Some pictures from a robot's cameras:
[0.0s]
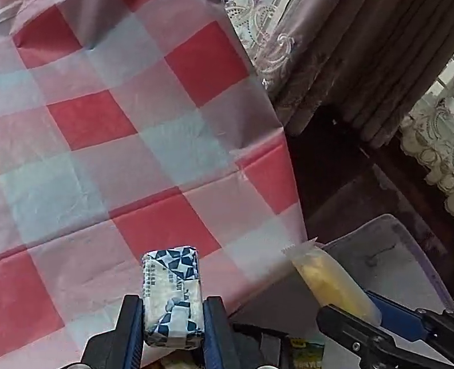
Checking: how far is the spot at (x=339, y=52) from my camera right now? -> 108.4 cm.
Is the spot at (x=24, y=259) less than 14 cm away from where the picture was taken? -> No.
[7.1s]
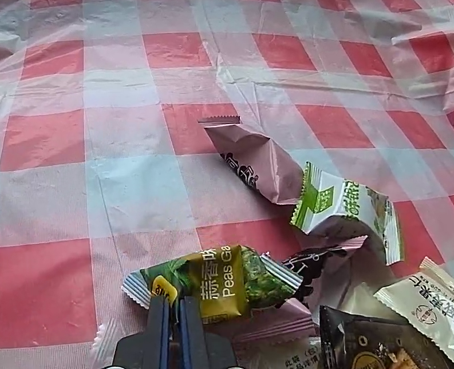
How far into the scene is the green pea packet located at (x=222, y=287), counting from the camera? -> 13.3 cm.
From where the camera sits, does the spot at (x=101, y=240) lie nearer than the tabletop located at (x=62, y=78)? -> Yes.
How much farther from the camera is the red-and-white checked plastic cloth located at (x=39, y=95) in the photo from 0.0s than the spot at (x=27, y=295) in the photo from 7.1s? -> 11.3 cm.
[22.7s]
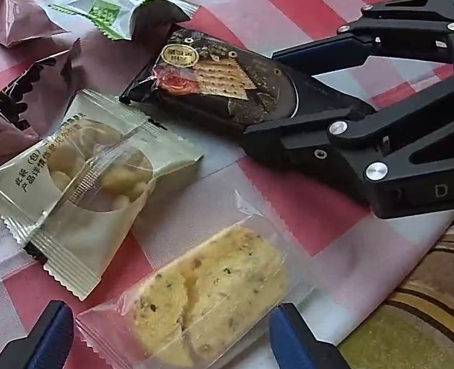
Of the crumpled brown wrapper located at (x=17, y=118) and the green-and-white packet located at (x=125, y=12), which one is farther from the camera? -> The green-and-white packet.
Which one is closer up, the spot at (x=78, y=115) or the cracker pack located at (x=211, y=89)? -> The spot at (x=78, y=115).
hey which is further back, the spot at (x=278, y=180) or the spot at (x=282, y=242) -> The spot at (x=278, y=180).
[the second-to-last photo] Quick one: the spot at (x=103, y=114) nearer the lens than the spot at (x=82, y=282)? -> No.
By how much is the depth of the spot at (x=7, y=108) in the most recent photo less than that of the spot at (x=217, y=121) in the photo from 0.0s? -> 16.5 cm.
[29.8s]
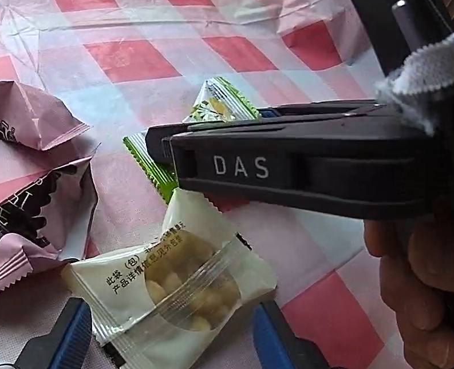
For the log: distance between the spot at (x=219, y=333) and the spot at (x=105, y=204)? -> 8.0 cm.
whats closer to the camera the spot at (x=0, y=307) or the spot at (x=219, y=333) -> The spot at (x=0, y=307).
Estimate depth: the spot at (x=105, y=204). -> 15.9 cm.
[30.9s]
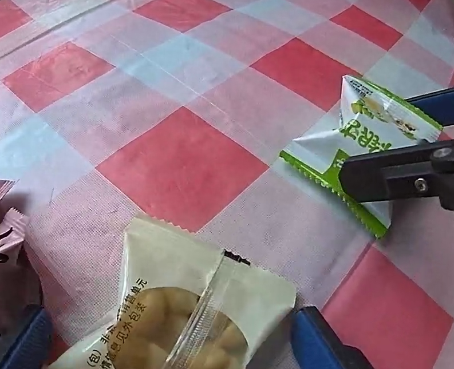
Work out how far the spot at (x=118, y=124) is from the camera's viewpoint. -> 17.0 cm.
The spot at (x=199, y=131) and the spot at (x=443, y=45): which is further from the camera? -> The spot at (x=443, y=45).
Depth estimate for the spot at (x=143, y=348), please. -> 9.6 cm.
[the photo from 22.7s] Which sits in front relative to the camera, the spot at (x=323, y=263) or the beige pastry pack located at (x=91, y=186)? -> The beige pastry pack located at (x=91, y=186).
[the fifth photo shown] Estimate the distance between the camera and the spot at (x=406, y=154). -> 11.7 cm.
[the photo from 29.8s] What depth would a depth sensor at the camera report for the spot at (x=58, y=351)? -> 7.8 cm.
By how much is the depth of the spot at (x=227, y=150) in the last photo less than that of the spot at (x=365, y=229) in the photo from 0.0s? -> 24.5 cm.
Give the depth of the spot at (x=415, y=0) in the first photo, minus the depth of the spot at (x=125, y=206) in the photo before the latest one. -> 108.8 cm.
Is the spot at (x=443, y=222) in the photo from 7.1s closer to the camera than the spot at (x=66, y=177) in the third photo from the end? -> No.
